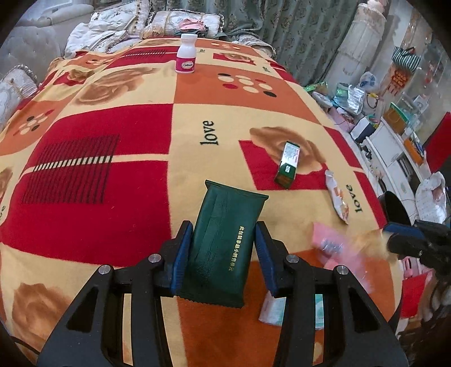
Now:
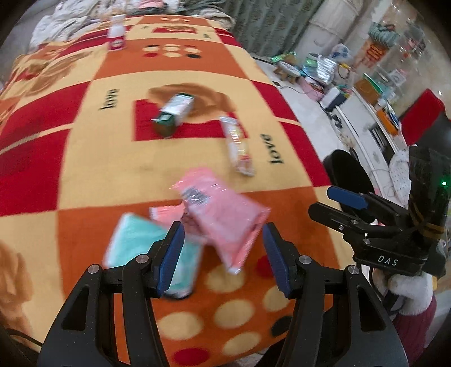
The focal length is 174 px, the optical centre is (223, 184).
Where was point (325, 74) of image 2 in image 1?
[355, 105]
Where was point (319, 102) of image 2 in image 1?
[350, 133]
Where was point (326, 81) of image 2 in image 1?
[356, 111]
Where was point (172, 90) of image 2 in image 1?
[271, 134]
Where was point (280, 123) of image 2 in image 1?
[354, 172]
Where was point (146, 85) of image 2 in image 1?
[243, 124]
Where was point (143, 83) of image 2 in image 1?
[238, 120]
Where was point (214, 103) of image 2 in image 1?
[308, 152]
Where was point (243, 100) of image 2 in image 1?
[326, 150]
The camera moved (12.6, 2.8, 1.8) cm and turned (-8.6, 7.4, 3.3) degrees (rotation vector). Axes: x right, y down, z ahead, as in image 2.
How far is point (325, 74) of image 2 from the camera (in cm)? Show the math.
Match in image 1: (355, 105)
Lens distortion: too large to triangulate
Estimated depth ≈ 145.7 cm
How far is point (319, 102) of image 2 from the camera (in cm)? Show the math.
Match in image 1: (350, 133)
Lens distortion: too large to triangulate
Estimated depth ≈ 162.4 cm
